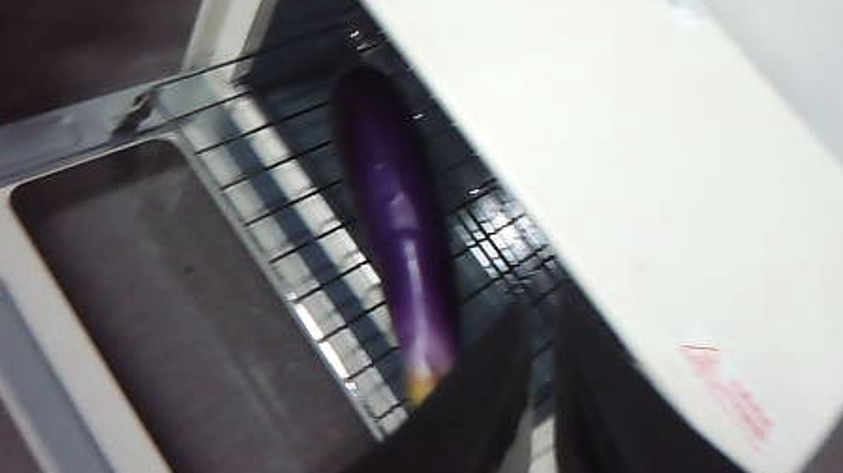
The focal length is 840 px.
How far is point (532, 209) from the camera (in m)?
0.346
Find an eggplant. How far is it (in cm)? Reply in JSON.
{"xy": [383, 158], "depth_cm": 43.0}
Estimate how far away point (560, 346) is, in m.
0.107
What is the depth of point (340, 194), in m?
0.456
